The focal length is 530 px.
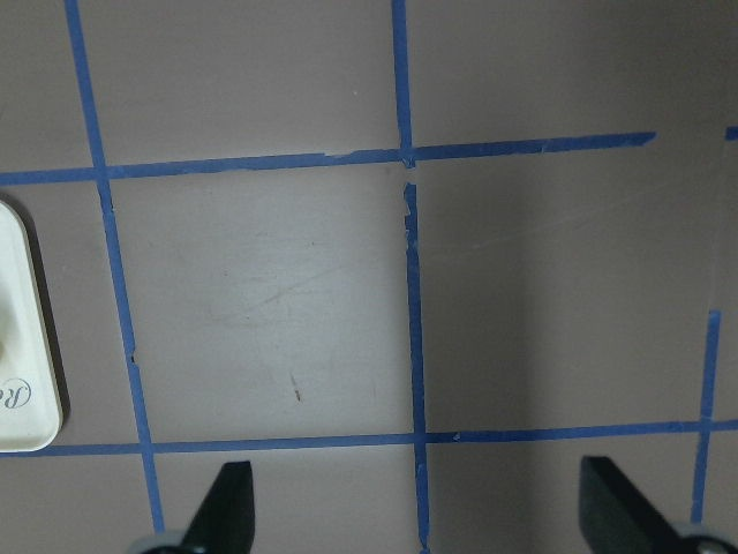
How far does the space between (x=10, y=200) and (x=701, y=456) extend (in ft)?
2.008

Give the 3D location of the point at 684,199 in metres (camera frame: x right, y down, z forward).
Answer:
(0.239, -0.061, 0.410)

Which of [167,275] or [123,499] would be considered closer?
[167,275]

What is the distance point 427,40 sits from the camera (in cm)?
38.9

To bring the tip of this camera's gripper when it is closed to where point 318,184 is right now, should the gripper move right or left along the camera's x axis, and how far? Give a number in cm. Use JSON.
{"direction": "left", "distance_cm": 5.4}

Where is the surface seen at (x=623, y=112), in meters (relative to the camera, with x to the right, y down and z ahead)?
(0.186, -0.123, 0.396)

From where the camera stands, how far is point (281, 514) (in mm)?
484

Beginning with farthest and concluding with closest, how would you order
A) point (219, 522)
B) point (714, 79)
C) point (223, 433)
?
point (223, 433) → point (714, 79) → point (219, 522)

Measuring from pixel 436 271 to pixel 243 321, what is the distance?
16.4 cm

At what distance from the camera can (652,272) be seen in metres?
0.424

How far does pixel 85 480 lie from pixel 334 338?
266 millimetres

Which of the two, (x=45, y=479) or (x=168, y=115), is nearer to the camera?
(x=168, y=115)

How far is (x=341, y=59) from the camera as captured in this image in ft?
1.292

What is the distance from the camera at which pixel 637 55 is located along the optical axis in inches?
15.24

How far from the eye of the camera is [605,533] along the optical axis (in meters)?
0.128

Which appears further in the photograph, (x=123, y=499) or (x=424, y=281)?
(x=123, y=499)

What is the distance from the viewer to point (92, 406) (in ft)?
1.526

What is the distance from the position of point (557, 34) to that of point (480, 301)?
0.676ft

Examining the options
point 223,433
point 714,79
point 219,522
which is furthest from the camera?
point 223,433

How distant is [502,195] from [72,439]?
42.5cm

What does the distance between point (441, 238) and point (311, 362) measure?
0.150 metres

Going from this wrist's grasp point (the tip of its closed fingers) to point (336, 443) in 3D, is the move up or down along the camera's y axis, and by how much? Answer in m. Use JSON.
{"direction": "down", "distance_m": 0.086}

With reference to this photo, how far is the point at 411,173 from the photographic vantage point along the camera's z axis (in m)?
0.411

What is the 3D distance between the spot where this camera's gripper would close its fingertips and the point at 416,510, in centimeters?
35.4

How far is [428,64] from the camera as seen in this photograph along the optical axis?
1.288ft

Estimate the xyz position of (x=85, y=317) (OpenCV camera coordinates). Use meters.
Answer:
(-0.239, 0.032, 0.446)

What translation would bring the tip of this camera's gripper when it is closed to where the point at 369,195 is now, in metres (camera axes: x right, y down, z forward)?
(-0.014, -0.122, 0.256)
